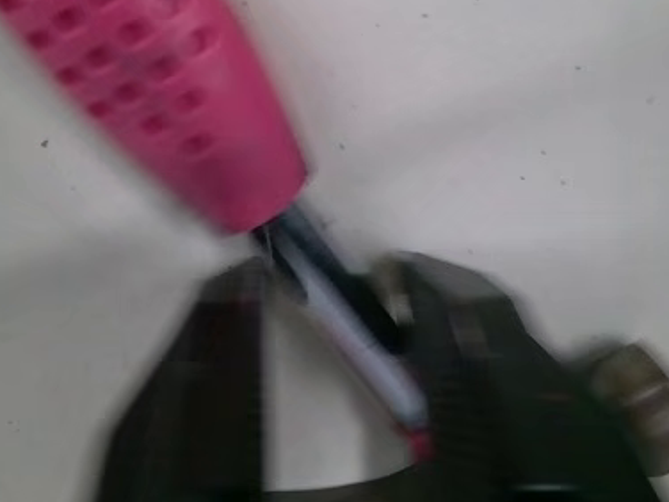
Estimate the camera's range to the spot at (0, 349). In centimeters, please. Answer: 9.8 cm
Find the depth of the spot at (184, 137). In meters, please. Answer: 0.077 m
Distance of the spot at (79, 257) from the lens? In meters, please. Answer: 0.094 m
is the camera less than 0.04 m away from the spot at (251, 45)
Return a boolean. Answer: false
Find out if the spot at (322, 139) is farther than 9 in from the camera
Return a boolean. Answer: false
